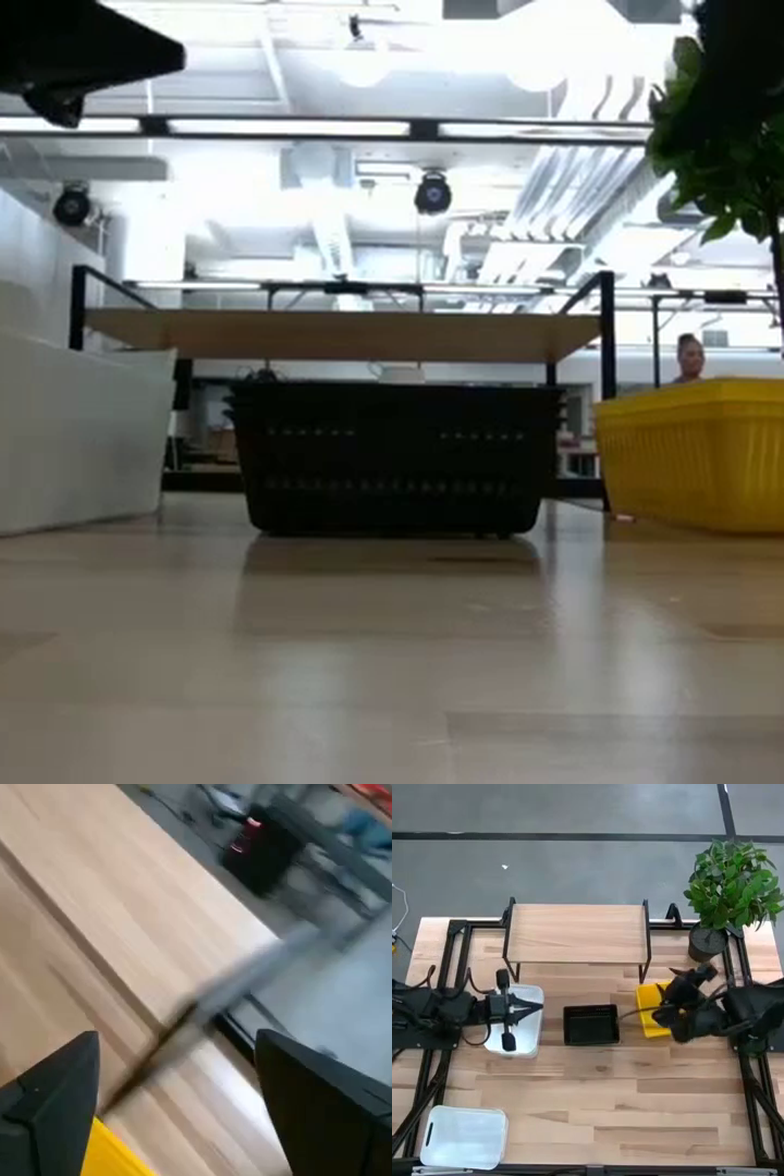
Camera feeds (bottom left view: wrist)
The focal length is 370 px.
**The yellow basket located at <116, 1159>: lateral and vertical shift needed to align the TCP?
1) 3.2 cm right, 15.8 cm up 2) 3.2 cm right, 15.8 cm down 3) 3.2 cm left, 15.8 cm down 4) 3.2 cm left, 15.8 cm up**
3

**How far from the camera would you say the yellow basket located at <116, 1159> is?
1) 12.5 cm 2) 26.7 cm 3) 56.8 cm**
2

